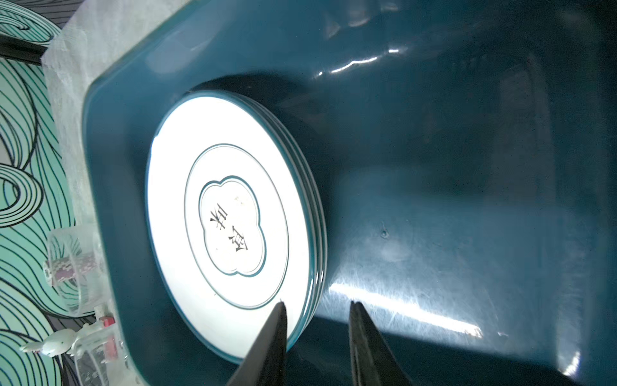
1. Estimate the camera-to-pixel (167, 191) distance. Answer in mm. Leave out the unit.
208
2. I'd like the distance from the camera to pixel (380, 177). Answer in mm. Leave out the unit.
140
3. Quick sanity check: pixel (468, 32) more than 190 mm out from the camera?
No
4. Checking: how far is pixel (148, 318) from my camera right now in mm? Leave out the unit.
217
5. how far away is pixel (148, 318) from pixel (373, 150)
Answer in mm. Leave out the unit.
264
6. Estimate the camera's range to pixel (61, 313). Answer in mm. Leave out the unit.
466
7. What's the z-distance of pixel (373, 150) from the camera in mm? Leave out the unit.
139
